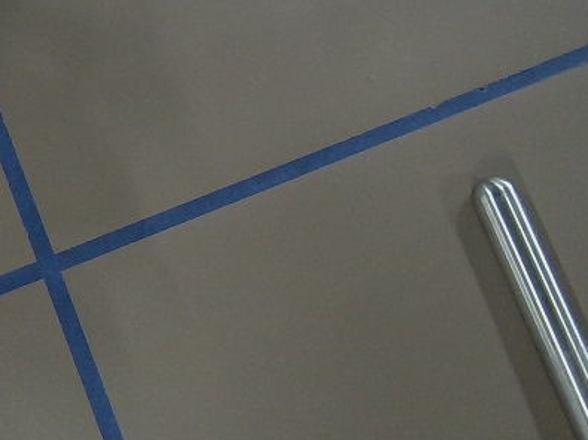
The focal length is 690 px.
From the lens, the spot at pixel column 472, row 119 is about 40.9 cm away.
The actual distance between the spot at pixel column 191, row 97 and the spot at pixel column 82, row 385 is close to 16.8 cm.
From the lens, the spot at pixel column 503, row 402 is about 40.2 cm away.
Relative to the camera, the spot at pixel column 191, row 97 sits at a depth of 38.4 cm.
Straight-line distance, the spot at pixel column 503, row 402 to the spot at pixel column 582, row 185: 13.2 cm.
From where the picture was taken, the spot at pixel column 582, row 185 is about 41.7 cm away.
